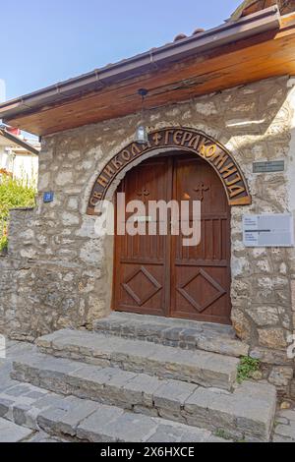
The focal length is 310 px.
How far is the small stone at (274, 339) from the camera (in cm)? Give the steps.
Edges: (258, 336), (287, 336)
Actual size ≈ 25.8 cm
Apparent size = 287 - 258 = 29 px
Depth = focal length * actual size / apparent size = 310 * 25.8 / 29 = 275.8 cm
